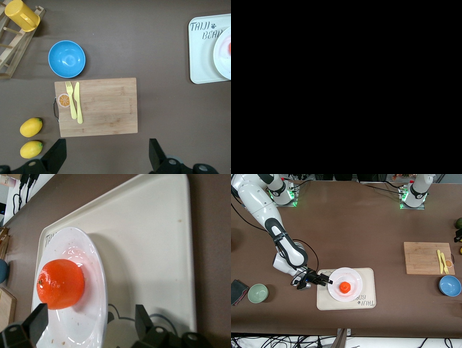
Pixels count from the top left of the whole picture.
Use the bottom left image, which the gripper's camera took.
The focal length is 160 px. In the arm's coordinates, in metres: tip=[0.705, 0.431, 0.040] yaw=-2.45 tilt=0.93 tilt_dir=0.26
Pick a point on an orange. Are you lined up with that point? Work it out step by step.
Orange: pixel (60, 284)
Going straight down, the gripper lands at: (102, 307)
Gap right in the picture ≈ -0.061 m
Gap up in the picture ≈ 0.026 m
Picture right, in the arm's axes = (cos(yaw), sin(yaw)) = (cos(-2.45), sin(-2.45)) = (-0.770, -0.638)
Picture up, in the arm's axes = (-sin(yaw), cos(yaw)) = (0.638, -0.770)
Move = gap right × picture right + gap up × picture up = -0.061 × (-0.770, -0.638) + 0.026 × (0.638, -0.770) = (0.064, 0.019) m
Goal = tip + move = (0.705, 0.431) + (0.064, 0.019) = (0.769, 0.450) m
Distance to move = √(0.064² + 0.019²) = 0.067 m
Lined up (within 0.02 m)? 0.067 ≥ 0.02, so no
